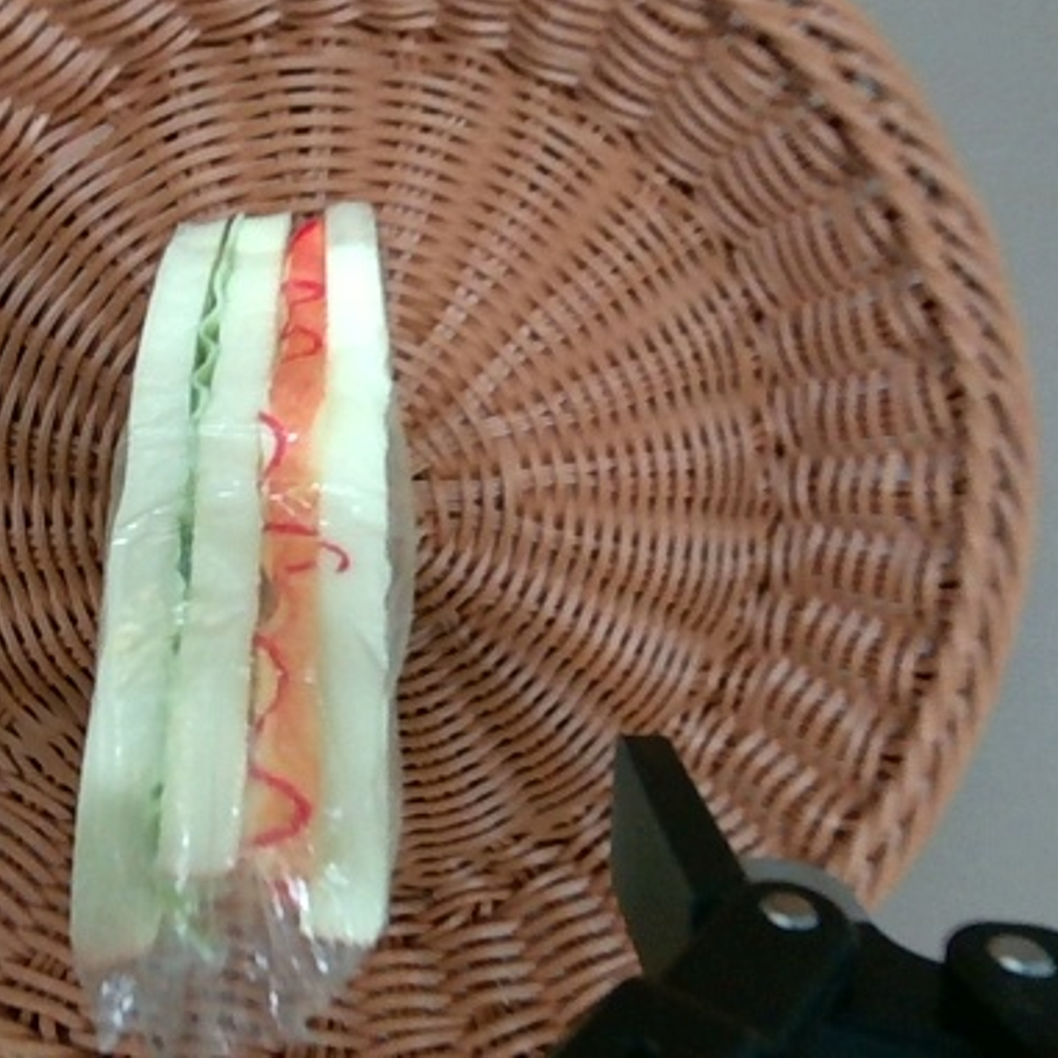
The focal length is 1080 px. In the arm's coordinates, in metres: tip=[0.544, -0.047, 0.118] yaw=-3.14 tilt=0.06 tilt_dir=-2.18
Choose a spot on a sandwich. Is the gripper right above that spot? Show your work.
Sandwich: pixel (254, 645)
Where the gripper would land: (306, 740)
Error right in the picture ≈ -0.009 m
Error up in the picture ≈ 0.012 m
Picture right, in the arm's axes = (cos(yaw), sin(yaw)) = (cos(-3.14), sin(-3.14)) = (-1.000, -0.002)
Picture up, in the arm's axes = (-sin(yaw), cos(yaw)) = (0.002, -1.000)
Move = error right × picture right + error up × picture up = -0.009 × (-1.000, -0.002) + 0.012 × (0.002, -1.000) = (0.009, -0.012) m
Goal = tip + move = (0.544, -0.047) + (0.009, -0.012) = (0.553, -0.059) m
Distance to move = √(0.009² + (-0.012)²) = 0.015 m
Lined up (within 0.02 m)? 0.015 < 0.02, so yes
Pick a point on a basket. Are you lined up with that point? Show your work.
Basket: pixel (684, 281)
Where the gripper would land: (306, 740)
Error right in the picture ≈ 0.089 m
Error up in the picture ≈ 0.070 m
Picture right, in the arm's axes = (cos(yaw), sin(yaw)) = (cos(-3.14), sin(-3.14)) = (-1.000, -0.002)
Picture up, in the arm's axes = (-sin(yaw), cos(yaw)) = (0.002, -1.000)
Move = error right × picture right + error up × picture up = 0.089 × (-1.000, -0.002) + 0.070 × (0.002, -1.000) = (-0.089, -0.070) m
Goal = tip + move = (0.544, -0.047) + (-0.089, -0.070) = (0.455, -0.117) m
Distance to move = √((-0.089)² + (-0.070)²) = 0.113 m
Lined up (within 0.02 m)? 0.113 ≥ 0.02, so no
